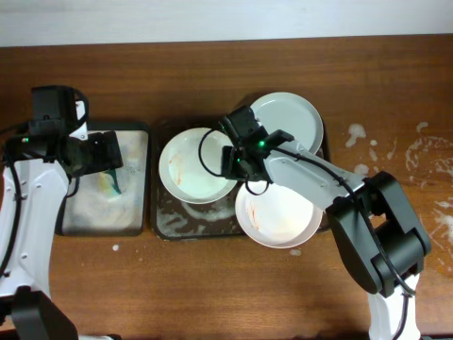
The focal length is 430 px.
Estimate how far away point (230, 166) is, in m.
0.856
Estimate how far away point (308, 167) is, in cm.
59.7
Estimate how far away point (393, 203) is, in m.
0.512
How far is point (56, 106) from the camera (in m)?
0.607
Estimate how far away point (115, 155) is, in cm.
75.8
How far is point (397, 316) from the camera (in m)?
0.590
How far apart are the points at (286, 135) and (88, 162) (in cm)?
32.6
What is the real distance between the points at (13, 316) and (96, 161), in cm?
36.4
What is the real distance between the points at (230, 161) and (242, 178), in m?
0.041
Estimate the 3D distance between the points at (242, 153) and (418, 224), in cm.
37.5
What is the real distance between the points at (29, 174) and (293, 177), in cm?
34.6
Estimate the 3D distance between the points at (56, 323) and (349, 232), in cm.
33.1
